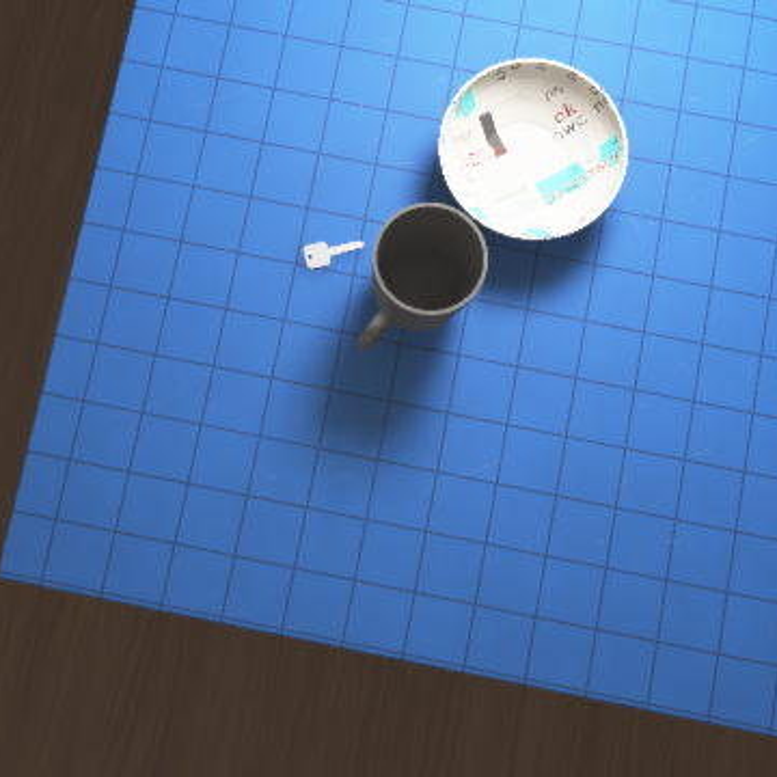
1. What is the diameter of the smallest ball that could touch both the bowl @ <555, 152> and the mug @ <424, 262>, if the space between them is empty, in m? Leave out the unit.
0.019
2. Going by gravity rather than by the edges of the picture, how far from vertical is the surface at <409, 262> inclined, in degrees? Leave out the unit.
89
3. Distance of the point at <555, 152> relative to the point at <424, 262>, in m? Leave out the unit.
0.146
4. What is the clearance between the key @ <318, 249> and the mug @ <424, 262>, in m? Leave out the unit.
0.020
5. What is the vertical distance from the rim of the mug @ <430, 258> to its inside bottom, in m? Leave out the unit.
0.087
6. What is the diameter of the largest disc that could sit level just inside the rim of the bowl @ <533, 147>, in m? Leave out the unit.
0.146
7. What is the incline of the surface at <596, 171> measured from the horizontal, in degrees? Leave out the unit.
45
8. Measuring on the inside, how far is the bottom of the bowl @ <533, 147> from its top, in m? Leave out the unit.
0.041
